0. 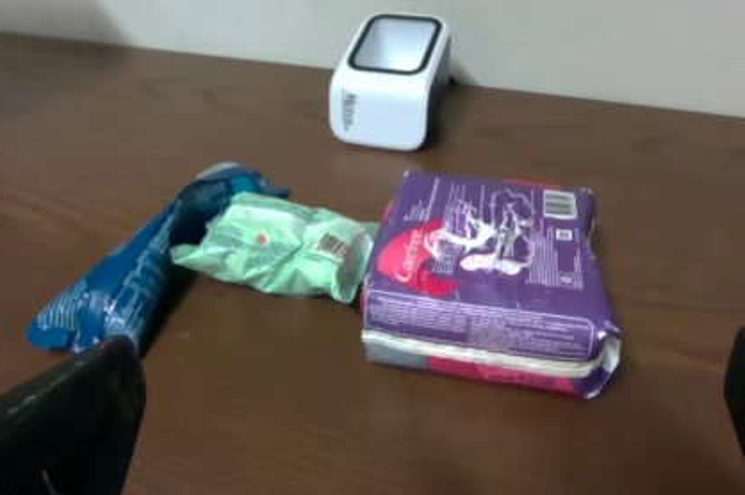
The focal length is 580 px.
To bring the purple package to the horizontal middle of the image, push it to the left.
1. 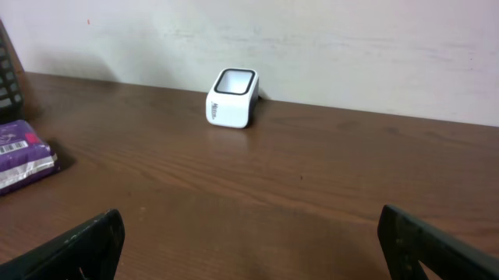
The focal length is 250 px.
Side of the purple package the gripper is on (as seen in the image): right
